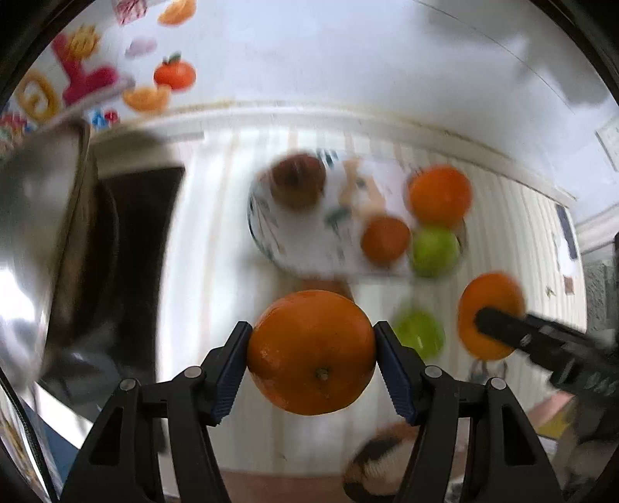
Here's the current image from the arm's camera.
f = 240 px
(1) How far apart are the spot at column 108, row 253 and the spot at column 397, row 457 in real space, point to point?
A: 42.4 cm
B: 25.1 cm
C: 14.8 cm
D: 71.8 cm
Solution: A
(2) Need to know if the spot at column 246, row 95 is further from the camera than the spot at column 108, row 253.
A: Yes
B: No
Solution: A
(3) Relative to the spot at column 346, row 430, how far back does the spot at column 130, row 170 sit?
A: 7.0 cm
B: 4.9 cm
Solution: B
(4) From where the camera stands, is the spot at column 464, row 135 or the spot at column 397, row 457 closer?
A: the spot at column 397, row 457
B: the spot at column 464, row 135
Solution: A
